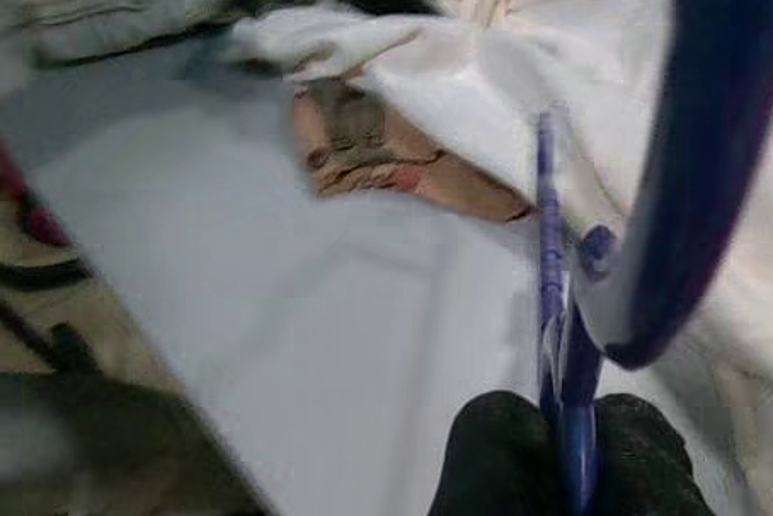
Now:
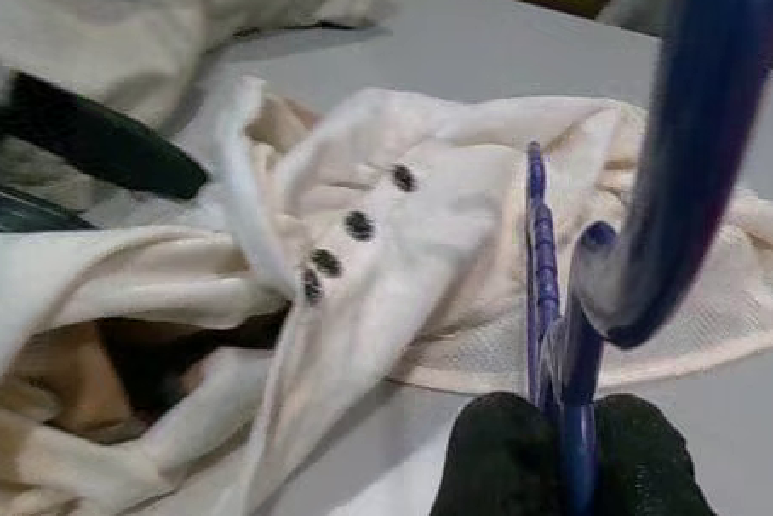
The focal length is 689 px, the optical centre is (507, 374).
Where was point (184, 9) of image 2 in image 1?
out of view
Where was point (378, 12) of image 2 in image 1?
out of view
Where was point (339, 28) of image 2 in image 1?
out of view
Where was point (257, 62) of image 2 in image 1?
out of view
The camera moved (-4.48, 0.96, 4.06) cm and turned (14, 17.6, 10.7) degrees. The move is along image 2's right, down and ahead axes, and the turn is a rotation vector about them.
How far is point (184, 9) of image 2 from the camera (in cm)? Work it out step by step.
Match in image 1: out of view, so can't triangulate
Estimated depth ≈ 43.3 cm
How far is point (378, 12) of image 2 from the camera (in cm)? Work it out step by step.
Match in image 1: out of view, so can't triangulate
Estimated depth ≈ 61.6 cm
